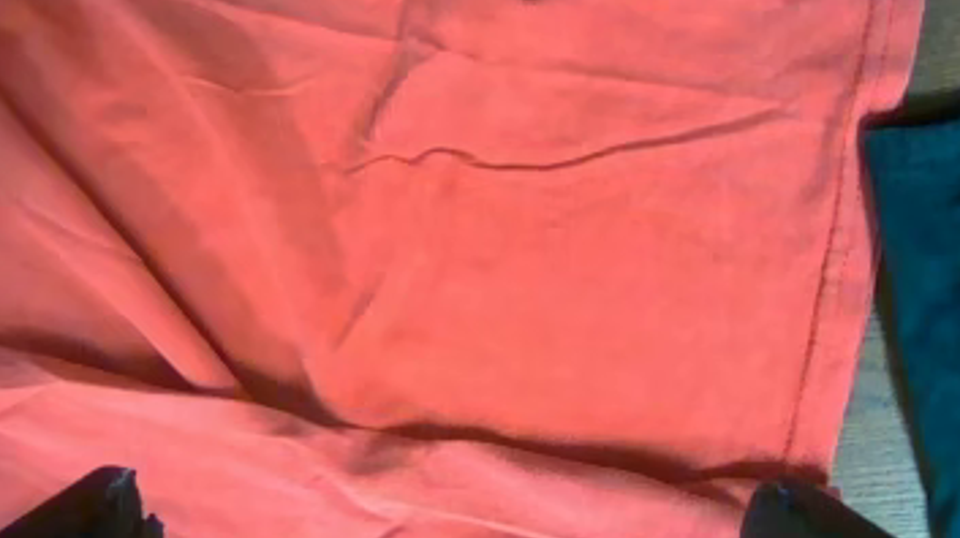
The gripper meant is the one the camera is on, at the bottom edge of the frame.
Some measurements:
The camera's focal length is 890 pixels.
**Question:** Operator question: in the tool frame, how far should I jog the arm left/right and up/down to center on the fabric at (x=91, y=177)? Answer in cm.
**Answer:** Left: 14.1 centimeters and down: 6.8 centimeters

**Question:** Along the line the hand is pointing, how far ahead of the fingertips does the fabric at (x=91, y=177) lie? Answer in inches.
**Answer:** 9.7 inches

